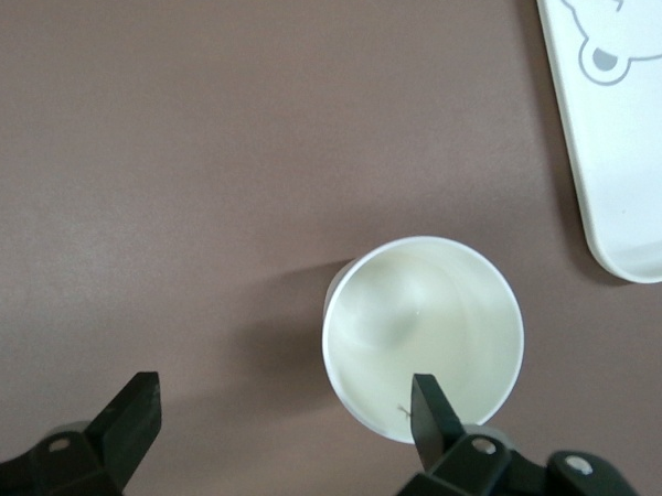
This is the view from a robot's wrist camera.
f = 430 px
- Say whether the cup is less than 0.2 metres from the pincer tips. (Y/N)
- Y
